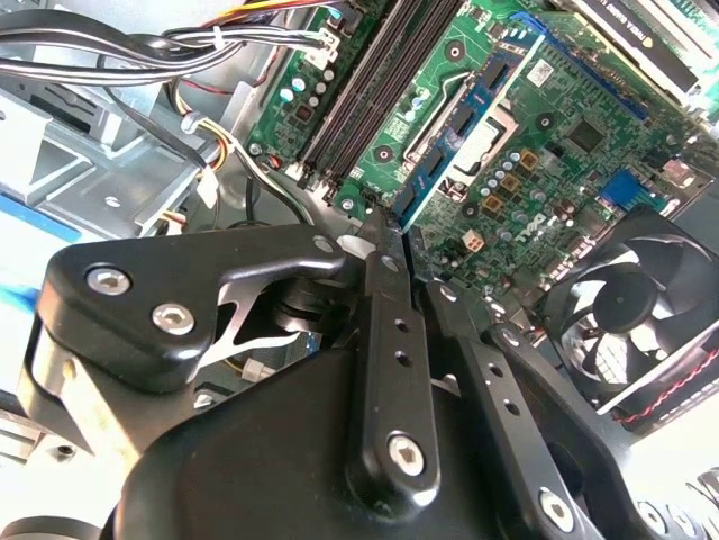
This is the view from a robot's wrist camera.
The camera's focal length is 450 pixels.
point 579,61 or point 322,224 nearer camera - Point 579,61
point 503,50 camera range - 6.0 in
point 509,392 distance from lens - 3.5 in
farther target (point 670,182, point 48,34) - Point 670,182
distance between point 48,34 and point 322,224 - 7.8 in
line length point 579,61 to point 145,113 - 9.9 in
